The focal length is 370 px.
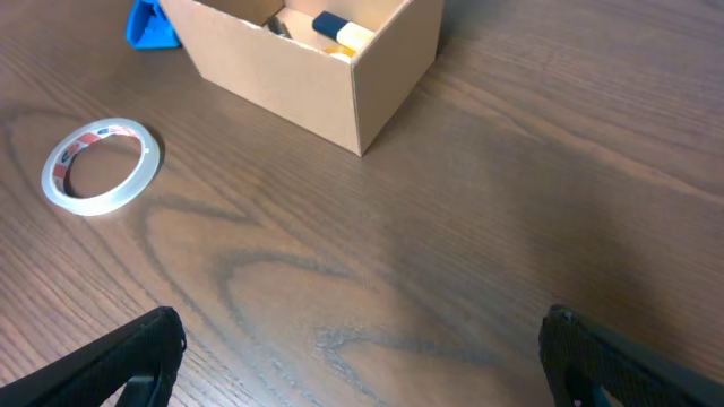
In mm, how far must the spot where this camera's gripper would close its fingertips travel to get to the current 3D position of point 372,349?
158

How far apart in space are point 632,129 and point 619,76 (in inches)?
2.45

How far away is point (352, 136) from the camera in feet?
0.956

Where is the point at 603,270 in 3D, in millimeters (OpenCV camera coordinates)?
(171, 48, 254)

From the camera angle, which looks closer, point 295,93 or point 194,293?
point 194,293

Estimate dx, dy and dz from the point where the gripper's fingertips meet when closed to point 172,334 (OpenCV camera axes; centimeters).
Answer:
(-4.6, -0.2, -0.4)

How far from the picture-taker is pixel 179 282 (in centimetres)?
26.9

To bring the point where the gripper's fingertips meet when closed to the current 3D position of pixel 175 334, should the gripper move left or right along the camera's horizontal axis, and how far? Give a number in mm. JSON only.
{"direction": "left", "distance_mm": 46}

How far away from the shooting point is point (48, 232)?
11.63 inches

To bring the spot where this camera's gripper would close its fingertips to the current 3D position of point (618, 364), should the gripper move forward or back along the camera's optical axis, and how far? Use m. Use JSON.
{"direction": "back", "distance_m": 0.026}

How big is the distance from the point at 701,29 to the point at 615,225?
25.1 centimetres

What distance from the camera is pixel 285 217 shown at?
289 mm

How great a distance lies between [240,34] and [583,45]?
1.055ft

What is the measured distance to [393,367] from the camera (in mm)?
234

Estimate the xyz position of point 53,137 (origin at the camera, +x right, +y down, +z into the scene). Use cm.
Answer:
(-28.7, -6.1, 34.2)

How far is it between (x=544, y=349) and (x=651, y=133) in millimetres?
303

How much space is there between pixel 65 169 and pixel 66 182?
1.4 centimetres

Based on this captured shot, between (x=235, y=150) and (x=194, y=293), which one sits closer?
(x=194, y=293)

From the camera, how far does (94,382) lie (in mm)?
65

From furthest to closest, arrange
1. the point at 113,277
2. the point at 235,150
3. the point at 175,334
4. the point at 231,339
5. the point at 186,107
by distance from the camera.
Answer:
the point at 186,107 → the point at 235,150 → the point at 113,277 → the point at 231,339 → the point at 175,334

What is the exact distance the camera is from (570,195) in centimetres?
28.3

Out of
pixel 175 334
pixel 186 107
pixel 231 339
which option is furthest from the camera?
pixel 186 107

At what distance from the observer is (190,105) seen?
35.0cm

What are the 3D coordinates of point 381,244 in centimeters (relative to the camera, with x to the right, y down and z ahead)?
(1.7, 3.2, 27.3)

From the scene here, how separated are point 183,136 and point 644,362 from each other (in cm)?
35.2

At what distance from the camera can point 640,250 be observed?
0.849ft

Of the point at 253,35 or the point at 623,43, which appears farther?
the point at 623,43
